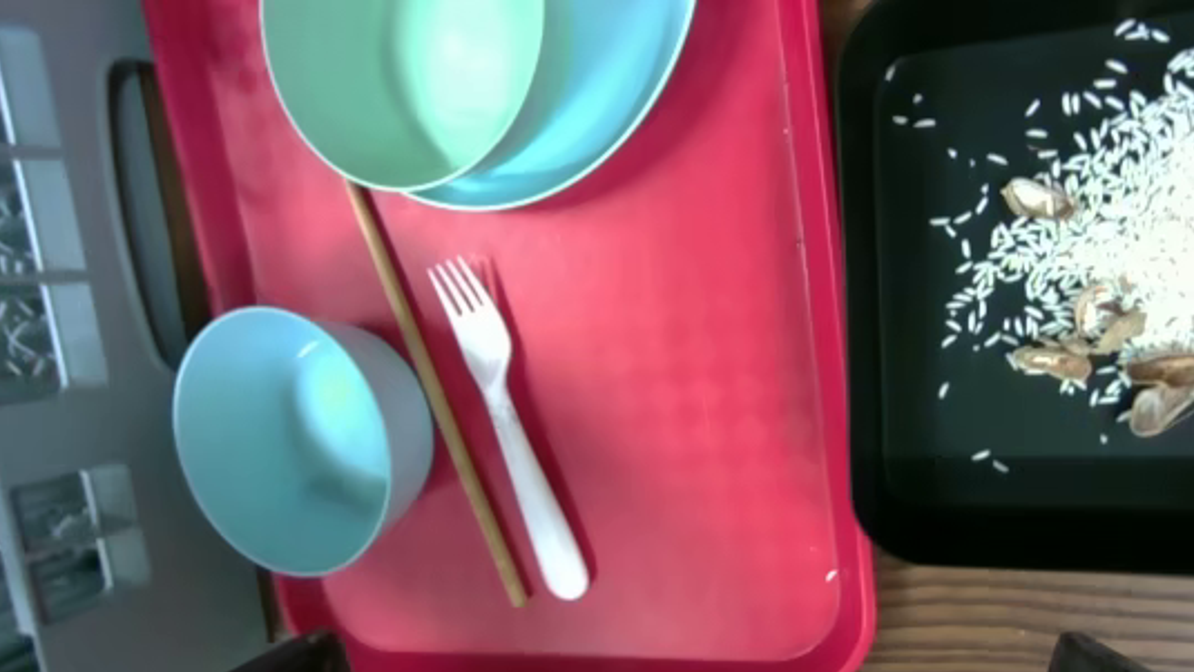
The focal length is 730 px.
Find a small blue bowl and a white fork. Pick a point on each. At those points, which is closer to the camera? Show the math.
Small blue bowl: at (304, 434), depth ≈ 36.1 cm
White fork: at (483, 333), depth ≈ 32.0 cm
Comparison: 32.0 < 36.1
Closer: white fork
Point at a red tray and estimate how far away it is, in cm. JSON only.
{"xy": [670, 269], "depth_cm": 29.6}
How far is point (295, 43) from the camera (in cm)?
28.9
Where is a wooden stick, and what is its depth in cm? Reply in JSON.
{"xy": [382, 257], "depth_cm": 32.8}
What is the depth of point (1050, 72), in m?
0.244
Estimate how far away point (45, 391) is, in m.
0.305
